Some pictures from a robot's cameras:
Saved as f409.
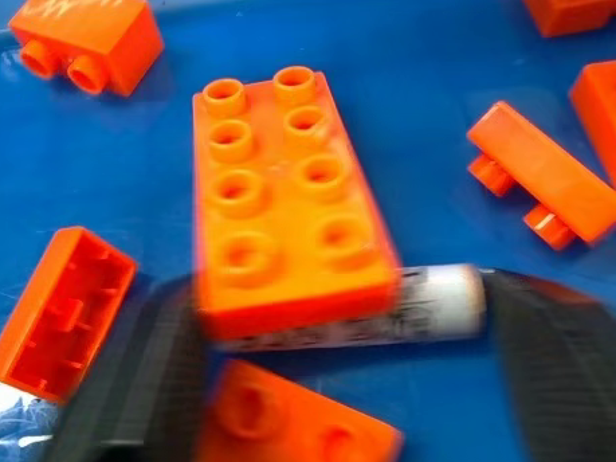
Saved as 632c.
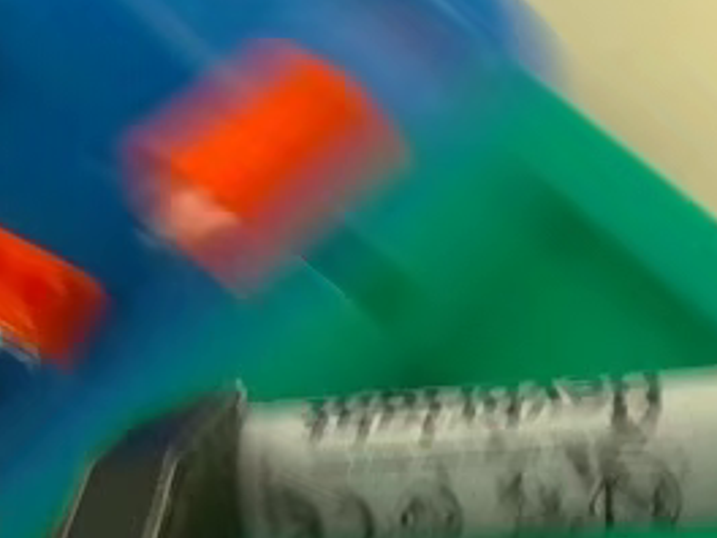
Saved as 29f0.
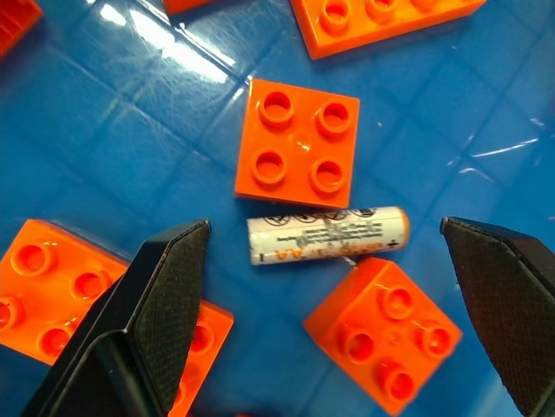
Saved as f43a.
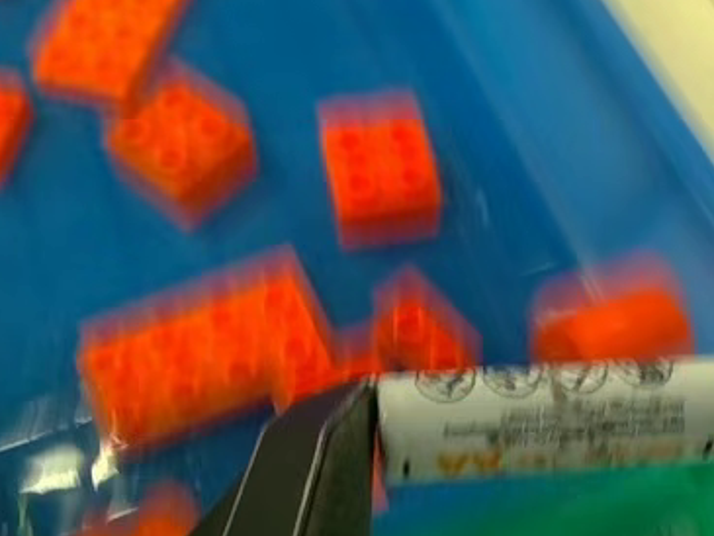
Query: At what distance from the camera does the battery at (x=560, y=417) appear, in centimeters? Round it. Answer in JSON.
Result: {"estimate_cm": 10}
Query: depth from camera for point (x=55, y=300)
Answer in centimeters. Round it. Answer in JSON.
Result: {"estimate_cm": 22}
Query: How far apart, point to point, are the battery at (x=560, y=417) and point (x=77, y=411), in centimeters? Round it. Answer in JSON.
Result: {"estimate_cm": 15}
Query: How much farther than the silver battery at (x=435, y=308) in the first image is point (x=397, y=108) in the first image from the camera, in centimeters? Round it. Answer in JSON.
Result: {"estimate_cm": 4}
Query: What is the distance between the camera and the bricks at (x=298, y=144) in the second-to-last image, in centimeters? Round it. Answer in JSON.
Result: {"estimate_cm": 10}
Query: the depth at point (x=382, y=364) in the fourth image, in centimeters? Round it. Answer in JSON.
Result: {"estimate_cm": 21}
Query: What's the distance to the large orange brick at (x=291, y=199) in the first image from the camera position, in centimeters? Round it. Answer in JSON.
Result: {"estimate_cm": 10}
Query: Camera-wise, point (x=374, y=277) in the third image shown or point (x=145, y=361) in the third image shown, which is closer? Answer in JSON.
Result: {"estimate": "point (x=145, y=361) in the third image shown"}
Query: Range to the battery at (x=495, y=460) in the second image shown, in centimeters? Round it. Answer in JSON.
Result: {"estimate_cm": 9}
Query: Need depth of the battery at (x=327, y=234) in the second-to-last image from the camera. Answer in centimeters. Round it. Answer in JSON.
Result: {"estimate_cm": 10}
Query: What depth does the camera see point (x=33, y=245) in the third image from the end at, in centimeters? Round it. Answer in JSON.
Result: {"estimate_cm": 18}
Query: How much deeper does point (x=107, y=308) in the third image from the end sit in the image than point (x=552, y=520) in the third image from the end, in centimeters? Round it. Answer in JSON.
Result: {"estimate_cm": 9}
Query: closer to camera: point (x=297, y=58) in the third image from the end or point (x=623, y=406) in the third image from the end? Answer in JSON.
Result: {"estimate": "point (x=623, y=406) in the third image from the end"}
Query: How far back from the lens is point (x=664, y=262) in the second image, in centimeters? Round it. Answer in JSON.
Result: {"estimate_cm": 16}
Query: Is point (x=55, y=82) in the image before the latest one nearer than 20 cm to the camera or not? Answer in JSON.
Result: {"estimate": true}
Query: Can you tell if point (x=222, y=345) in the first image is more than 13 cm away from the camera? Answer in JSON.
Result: {"estimate": false}
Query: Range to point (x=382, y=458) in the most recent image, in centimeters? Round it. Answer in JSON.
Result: {"estimate_cm": 10}
